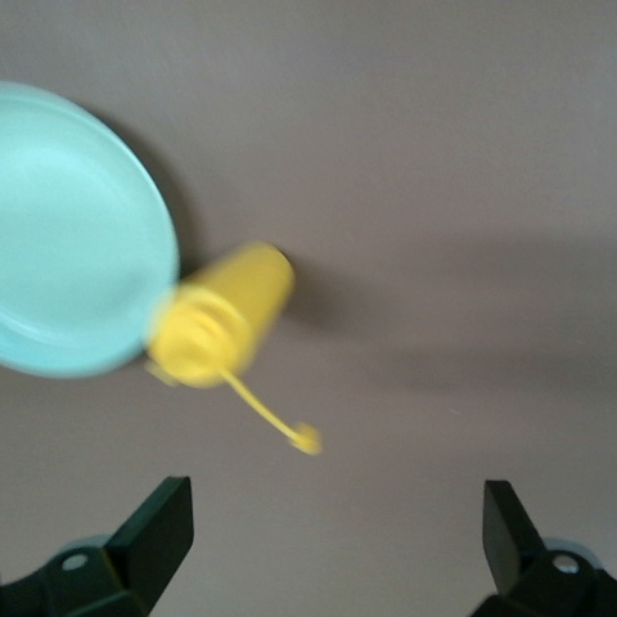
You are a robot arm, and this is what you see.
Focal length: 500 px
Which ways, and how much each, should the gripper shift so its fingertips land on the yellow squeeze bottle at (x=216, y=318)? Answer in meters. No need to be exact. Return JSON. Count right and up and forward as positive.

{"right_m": -0.06, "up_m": 0.05, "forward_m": 0.08}

